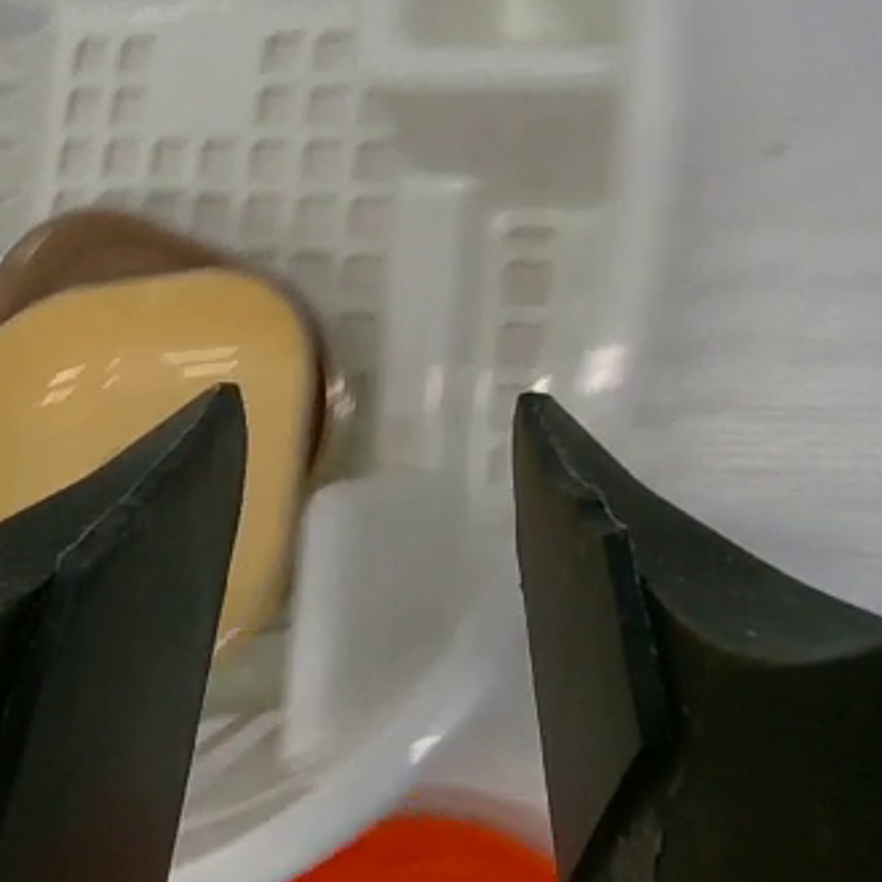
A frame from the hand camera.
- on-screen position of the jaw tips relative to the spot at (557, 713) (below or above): above
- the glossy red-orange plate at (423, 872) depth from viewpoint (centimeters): 34.0
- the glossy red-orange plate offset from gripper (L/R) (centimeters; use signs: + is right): +0.7
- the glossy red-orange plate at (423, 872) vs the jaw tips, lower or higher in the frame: lower
